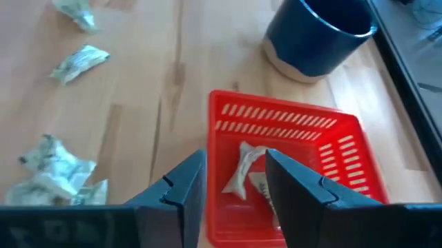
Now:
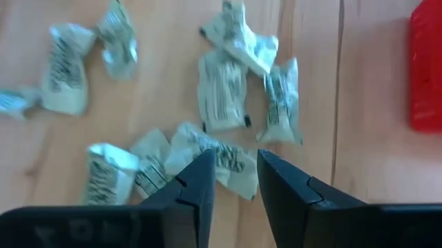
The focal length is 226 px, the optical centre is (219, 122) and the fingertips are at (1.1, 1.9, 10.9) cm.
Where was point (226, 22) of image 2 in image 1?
[42, 154]
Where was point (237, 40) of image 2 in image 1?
[47, 173]
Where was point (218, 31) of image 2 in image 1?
[36, 160]
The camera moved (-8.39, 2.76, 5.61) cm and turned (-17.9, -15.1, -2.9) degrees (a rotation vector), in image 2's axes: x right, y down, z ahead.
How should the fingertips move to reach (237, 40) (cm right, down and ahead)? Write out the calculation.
Match in image 1: (47, 173)
Lens distortion: small
Without the rotation = (47, 173) rotated by (17.9, 15.1, 2.9) degrees = (128, 93)
Shift in x = 128 - 237 = -109 px
Pixels from centre = 128 - 219 = -91 px
Depth = (focal length * move right - pixels from centre * move ahead) / shift = (226 * (-8.39) - (-91) * 5.61) / (-109) = (-1896.14 - (-510.51)) / (-109) = -1385.63 / (-109) = 12.7 cm
Right of the camera = (x - centre x) * depth / focal length = (237 - 219) * 12.7 / 226 = 1.0 cm
Down from the camera = (y - centre y) * depth / focal length = (40 - 122) * 12.7 / 226 = -4.6 cm
Offset = (right, down, depth) - fingertips = (1.0, -4.6, 12.7) - (1.1, 1.9, 10.9) = (-0.1, -6.5, 1.8) cm
Between the fingers? no
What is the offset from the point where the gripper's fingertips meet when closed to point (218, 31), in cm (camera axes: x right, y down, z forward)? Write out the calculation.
Match in image 1: (36, 160)
Lens distortion: small
Without the rotation = (36, 160) rotated by (17.9, 15.1, 2.9) degrees = (119, 81)
Shift in x = 119 - 218 = -99 px
Pixels from centre = 119 - 219 = -100 px
Depth = (focal length * move right - pixels from centre * move ahead) / shift = (226 * (-8.39) - (-100) * 5.61) / (-99) = (-1896.14 - (-561)) / (-99) = -1335.14 / (-99) = 13.5 cm
Right of the camera = (x - centre x) * depth / focal length = (218 - 219) * 13.5 / 226 = -0.1 cm
Down from the camera = (y - centre y) * depth / focal length = (31 - 122) * 13.5 / 226 = -5.4 cm
Offset = (right, down, depth) - fingertips = (-0.1, -5.4, 13.5) - (1.1, 1.9, 10.9) = (-1.2, -7.3, 2.6) cm
Between the fingers? no
